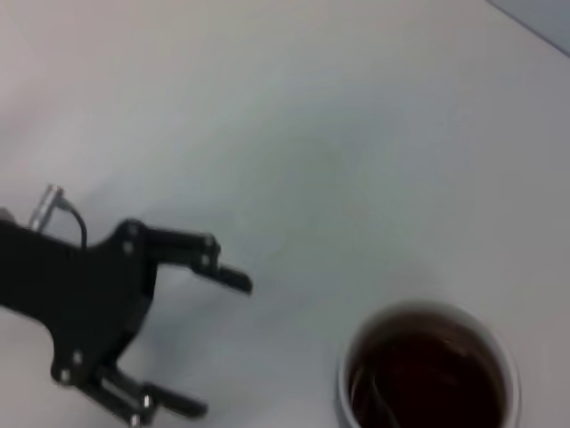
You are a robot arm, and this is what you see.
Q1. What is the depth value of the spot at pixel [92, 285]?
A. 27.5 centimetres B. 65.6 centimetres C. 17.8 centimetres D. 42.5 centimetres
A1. A

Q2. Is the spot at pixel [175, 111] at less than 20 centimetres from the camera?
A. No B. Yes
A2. A

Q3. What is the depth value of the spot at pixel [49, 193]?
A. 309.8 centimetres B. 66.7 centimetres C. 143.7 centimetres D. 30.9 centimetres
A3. D

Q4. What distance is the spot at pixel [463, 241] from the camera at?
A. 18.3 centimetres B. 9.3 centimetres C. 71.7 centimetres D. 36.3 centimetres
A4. D

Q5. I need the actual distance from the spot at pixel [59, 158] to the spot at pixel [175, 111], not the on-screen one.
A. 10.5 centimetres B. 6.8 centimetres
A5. A

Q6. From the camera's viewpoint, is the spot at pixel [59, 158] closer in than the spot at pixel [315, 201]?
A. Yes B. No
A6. B

